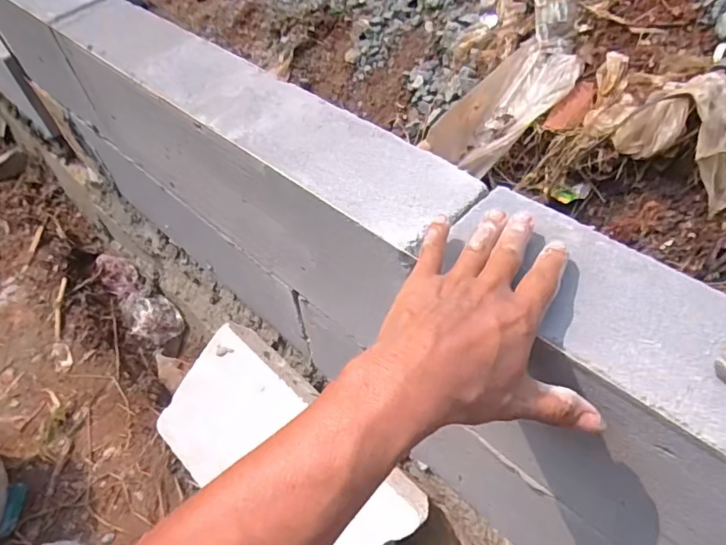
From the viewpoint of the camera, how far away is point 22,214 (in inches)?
42.93

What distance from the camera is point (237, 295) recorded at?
0.814m

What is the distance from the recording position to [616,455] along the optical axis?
0.337 metres

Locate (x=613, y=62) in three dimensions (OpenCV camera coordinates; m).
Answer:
(0.286, -0.240, 0.589)

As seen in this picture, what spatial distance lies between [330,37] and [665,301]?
0.869 meters

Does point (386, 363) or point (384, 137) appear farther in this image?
point (384, 137)

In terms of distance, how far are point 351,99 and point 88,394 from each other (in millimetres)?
680

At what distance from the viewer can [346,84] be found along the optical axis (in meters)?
0.909

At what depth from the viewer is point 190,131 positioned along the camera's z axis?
1.655ft

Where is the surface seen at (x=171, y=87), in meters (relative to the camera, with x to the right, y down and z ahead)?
(-0.202, -0.195, 0.512)

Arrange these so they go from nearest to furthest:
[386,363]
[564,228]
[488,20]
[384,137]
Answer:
[386,363] < [564,228] < [384,137] < [488,20]

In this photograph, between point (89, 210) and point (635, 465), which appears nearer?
point (635, 465)

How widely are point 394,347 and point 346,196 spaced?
6.71 inches

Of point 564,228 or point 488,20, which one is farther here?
point 488,20

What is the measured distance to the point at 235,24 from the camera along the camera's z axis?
46.18 inches

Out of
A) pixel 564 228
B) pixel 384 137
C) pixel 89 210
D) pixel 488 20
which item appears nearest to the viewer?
pixel 564 228

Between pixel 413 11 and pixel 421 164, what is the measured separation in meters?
0.625

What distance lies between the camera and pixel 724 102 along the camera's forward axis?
0.530 m

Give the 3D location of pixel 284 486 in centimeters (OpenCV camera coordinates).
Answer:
(-3.6, 9.7, 22.2)

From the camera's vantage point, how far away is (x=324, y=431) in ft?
0.785

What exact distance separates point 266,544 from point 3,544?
70.4 centimetres

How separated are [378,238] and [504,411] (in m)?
0.157

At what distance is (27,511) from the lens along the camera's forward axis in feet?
2.247
